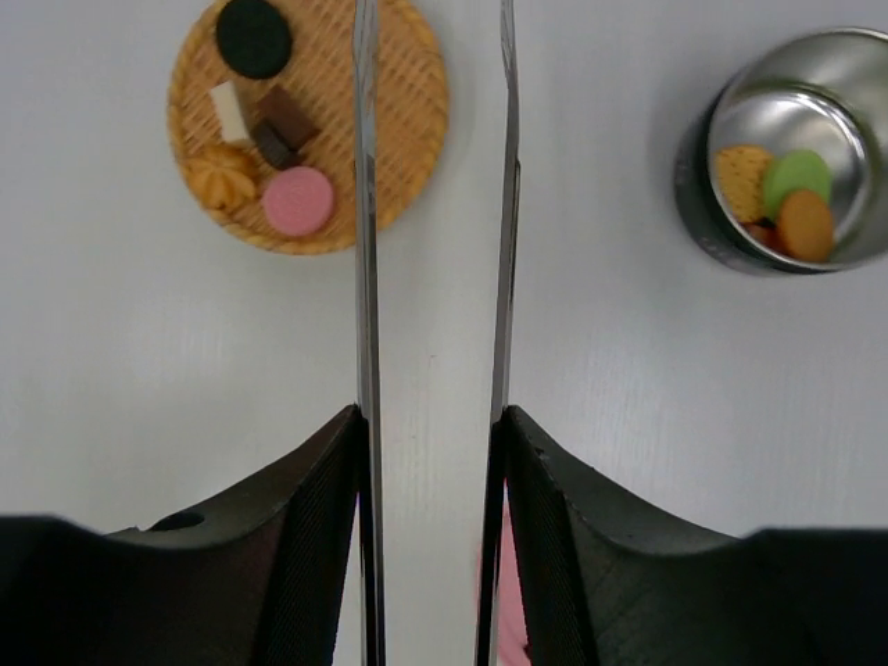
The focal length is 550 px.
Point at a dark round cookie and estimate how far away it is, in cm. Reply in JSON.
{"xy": [254, 40], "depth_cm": 32.8}
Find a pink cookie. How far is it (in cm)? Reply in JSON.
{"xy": [297, 200], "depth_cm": 33.1}
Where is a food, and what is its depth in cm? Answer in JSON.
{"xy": [219, 174], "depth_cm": 32.7}
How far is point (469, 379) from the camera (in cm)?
34.7
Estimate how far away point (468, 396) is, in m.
0.35
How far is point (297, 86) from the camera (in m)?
0.34
